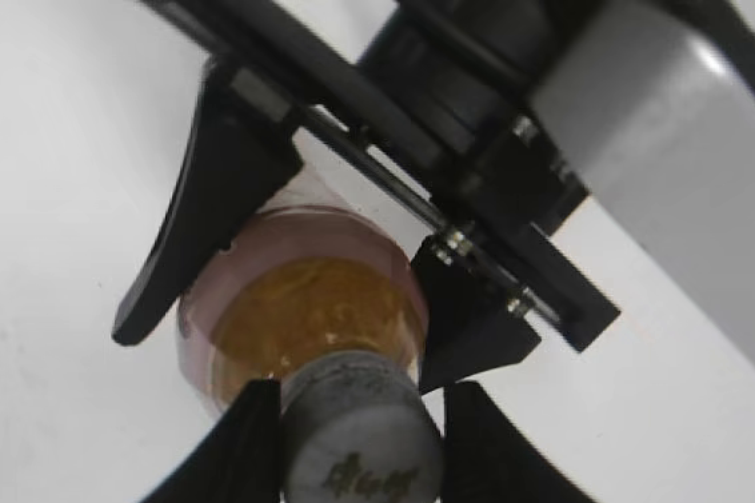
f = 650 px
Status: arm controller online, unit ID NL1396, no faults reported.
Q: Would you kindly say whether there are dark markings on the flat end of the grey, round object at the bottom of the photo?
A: Yes, there are dark markings on its flat end.
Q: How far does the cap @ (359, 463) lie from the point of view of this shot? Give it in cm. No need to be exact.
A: 10 cm
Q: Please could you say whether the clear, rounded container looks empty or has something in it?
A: Has something in it
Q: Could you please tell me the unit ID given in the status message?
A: The unit ID is NL1396.
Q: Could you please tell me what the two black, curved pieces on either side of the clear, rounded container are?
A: Robot gripper fingers
